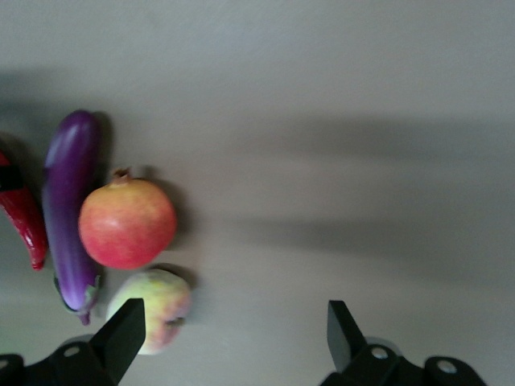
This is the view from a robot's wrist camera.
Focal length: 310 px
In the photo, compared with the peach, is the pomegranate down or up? up
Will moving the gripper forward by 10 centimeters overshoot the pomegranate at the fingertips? yes
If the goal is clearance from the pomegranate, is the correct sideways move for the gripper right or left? right
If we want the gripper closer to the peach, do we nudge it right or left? left
